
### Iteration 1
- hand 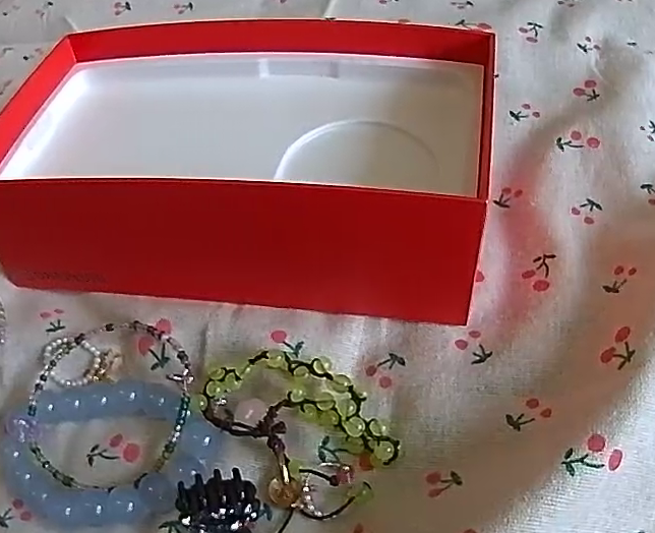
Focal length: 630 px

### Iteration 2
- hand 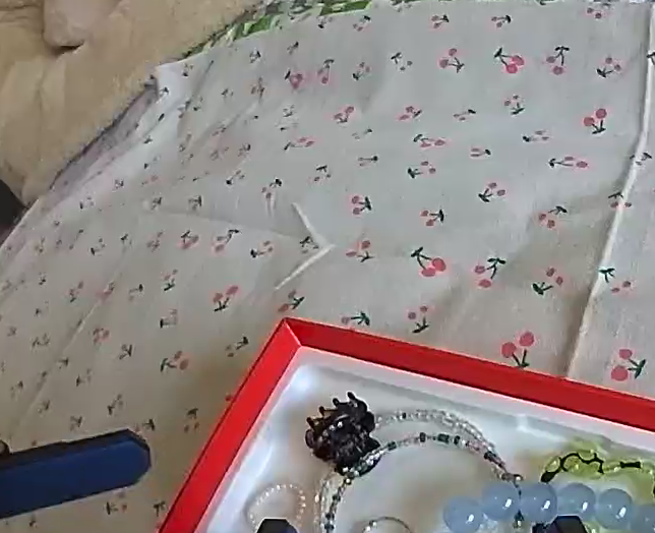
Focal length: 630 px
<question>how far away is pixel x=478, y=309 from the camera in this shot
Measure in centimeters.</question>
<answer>Approx. 26.1 centimeters</answer>
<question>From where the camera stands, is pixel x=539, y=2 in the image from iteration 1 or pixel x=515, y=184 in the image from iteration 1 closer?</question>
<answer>Pixel x=515, y=184 in the image from iteration 1</answer>
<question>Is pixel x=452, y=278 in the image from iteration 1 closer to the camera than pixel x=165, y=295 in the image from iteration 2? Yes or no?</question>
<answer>Yes</answer>
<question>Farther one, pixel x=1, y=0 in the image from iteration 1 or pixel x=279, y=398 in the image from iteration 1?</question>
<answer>Pixel x=1, y=0 in the image from iteration 1</answer>
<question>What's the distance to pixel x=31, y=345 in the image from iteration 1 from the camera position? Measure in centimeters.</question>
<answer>Approx. 21.3 centimeters</answer>
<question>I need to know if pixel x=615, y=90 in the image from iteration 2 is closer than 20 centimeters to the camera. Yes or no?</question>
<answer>No</answer>
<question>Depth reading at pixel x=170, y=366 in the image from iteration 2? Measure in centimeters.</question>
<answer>Approx. 30.4 centimeters</answer>
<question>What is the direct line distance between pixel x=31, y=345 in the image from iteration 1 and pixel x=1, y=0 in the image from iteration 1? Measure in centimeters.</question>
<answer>Approx. 31.0 centimeters</answer>
